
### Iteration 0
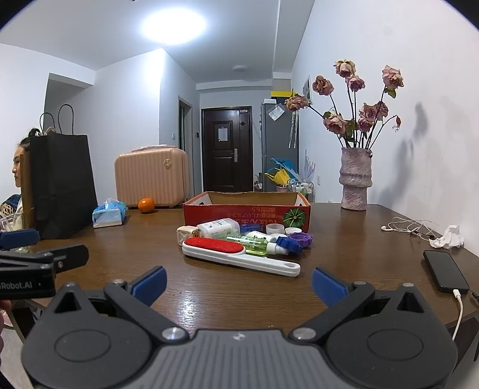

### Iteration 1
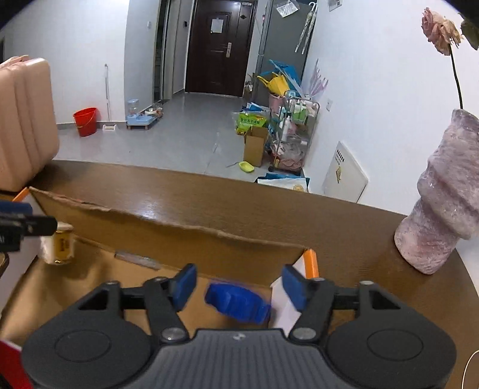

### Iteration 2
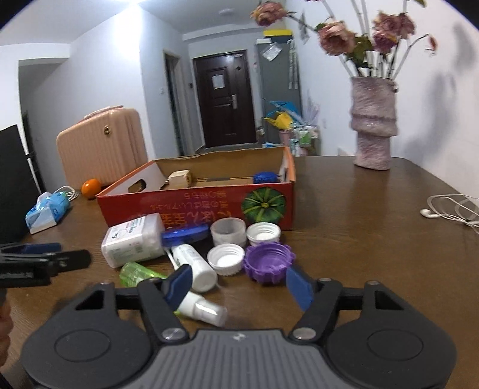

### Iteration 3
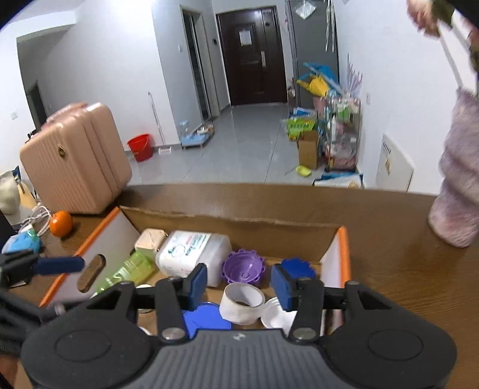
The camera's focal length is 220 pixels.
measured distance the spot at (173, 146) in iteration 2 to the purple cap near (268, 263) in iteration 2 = 3.503 meters
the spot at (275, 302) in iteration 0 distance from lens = 0.288 meters
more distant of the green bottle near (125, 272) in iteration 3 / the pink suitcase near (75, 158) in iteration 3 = the pink suitcase
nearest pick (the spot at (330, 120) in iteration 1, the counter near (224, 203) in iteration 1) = the counter near (224, 203) in iteration 1
